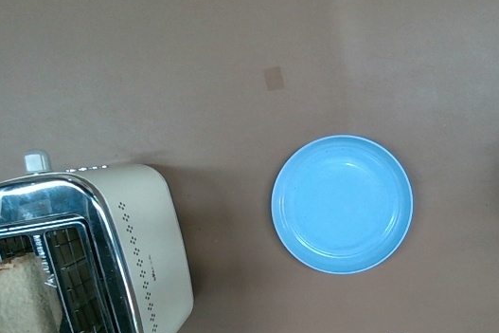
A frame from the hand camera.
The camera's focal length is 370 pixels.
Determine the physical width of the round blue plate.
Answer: 19.8 cm
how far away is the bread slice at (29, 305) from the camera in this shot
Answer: 37.6 cm
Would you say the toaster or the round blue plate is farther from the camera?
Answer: The round blue plate
